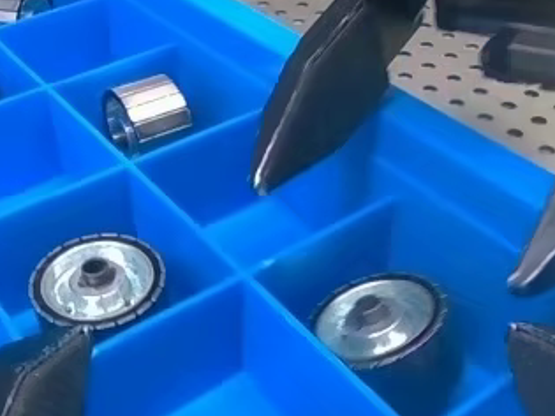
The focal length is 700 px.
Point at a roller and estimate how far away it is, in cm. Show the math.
Location: (377, 325)
Edges: (347, 285), (453, 384)
Apparent size = sqrt((453 - 347)^2 + (384 - 285)^2) = 145 px
Real size: about 3.7 cm
Depth = focal length * real size / apparent size = 700 * 3.7 / 145 = 17.9 cm
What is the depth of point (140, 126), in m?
0.232
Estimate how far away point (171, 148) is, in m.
0.209
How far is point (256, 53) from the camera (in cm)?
22.3
